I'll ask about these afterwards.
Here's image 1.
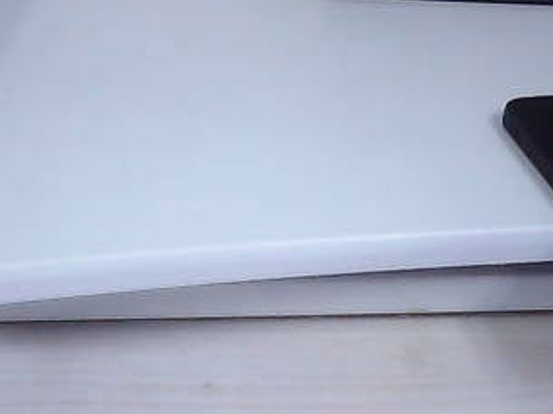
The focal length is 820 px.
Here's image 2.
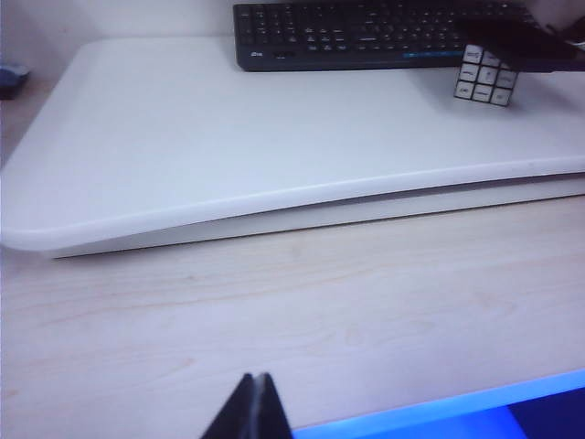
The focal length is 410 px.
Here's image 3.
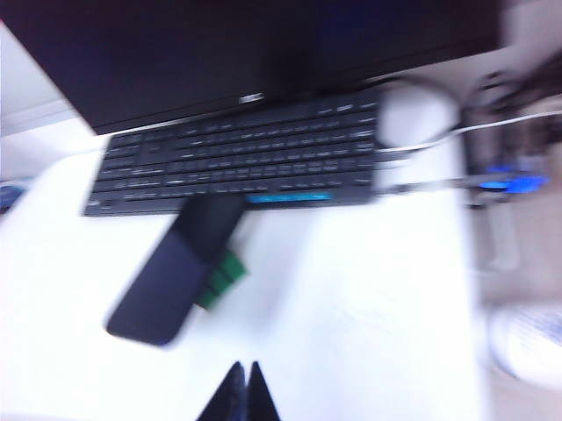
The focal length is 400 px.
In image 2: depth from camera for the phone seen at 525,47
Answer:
15.5 inches
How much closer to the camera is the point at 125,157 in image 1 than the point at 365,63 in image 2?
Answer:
6.6 inches
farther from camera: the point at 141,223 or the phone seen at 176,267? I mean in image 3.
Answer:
the point at 141,223
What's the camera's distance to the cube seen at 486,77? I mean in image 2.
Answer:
17.4 inches
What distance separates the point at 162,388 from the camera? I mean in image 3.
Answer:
14.4 inches
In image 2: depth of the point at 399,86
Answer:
19.1 inches
